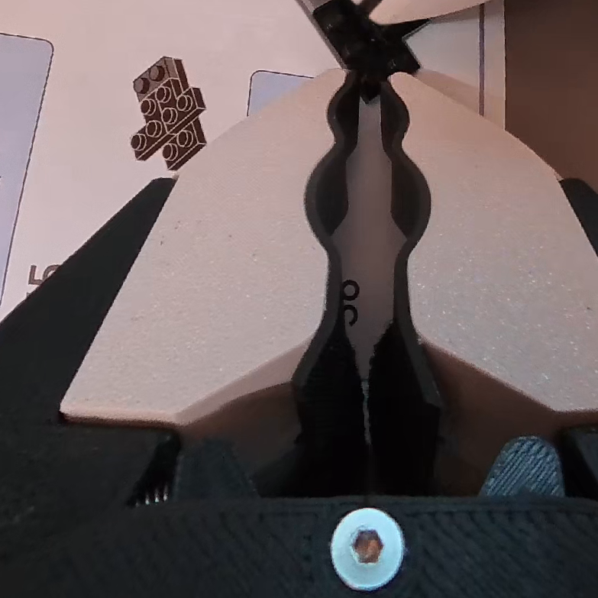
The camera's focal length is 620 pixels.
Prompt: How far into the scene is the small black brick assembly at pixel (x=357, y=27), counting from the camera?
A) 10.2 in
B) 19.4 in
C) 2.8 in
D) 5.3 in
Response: D)

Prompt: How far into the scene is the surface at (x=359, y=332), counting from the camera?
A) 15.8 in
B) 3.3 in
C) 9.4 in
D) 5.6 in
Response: D)

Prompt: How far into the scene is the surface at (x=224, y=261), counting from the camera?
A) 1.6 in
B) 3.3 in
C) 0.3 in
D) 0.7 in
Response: B)

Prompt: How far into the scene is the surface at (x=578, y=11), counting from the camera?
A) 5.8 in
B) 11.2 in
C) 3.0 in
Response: A)

